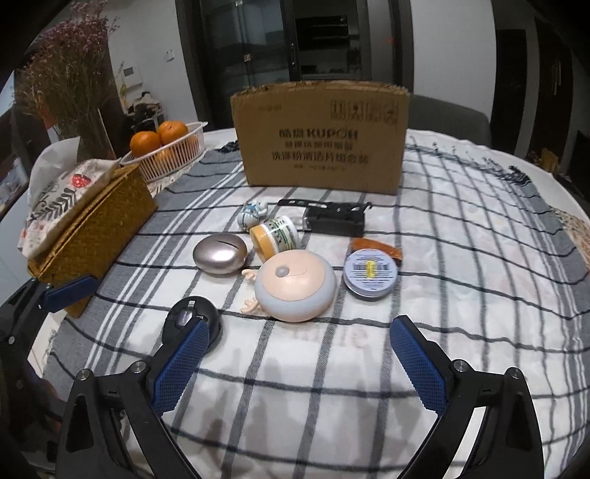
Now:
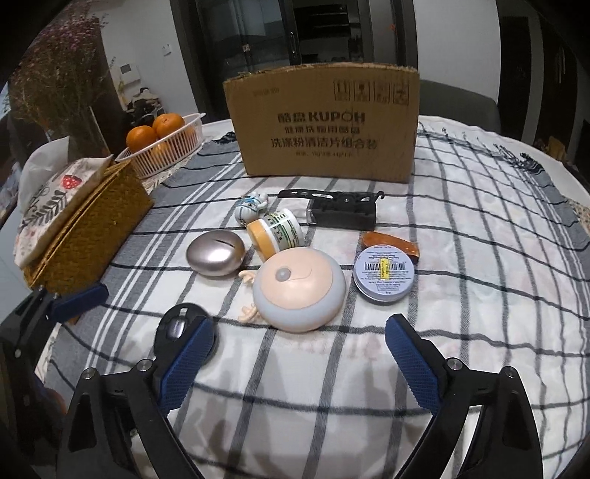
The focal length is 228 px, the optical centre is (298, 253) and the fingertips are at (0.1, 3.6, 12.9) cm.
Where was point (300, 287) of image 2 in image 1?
[297, 282]
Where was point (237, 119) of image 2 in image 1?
[242, 132]
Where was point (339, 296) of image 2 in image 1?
[330, 292]
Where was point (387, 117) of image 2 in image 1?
[377, 135]
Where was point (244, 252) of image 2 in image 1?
[246, 253]
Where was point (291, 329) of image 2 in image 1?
[289, 319]
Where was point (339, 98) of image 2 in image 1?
[334, 117]
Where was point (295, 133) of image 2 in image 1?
[294, 148]
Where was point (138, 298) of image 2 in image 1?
[144, 293]
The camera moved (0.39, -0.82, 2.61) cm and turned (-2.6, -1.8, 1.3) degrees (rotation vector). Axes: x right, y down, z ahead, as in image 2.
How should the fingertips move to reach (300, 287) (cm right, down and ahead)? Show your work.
In image 1: (297, 282)
Lens distortion: small
Corrected for the turn = (297, 282) rotated by (2.6, 1.8, -1.3) degrees = (305, 271)
Parallax in y = 271 - 287 = -16 px
Pixels from centre = 271 - 253 = 18 px
Depth = (focal length * move down - pixels from centre * move ahead) / parallax = (228 * (-0.82) - 18 * 2.61) / (-16) = (-186.96 - 46.98) / (-16) = -233.94 / (-16) = 14.6 cm
Right of the camera = (x - centre x) * depth / focal length = (300 - 298) * 14.6 / 228 = 0.1 cm
Down from the camera = (y - centre y) * depth / focal length = (287 - 253) * 14.6 / 228 = 2.2 cm
Offset = (right, down, depth) - fingertips = (0.1, 2.2, 14.6) - (0.1, 3.6, 12.9) = (0.0, -1.4, 1.7) cm
If I closed now, would that point be between the fingertips? no
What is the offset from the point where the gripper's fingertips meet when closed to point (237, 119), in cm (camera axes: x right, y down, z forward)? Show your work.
In image 1: (242, 132)
Lens distortion: too large to triangulate
Estimated depth: about 24.7 cm
Right of the camera: about -7.7 cm
Down from the camera: about -17.2 cm
Offset = (right, down, depth) - fingertips = (-7.7, -17.2, 24.7) - (0.1, 3.6, 12.9) = (-7.8, -20.8, 11.8) cm
If I closed now, would that point be between the fingertips? no
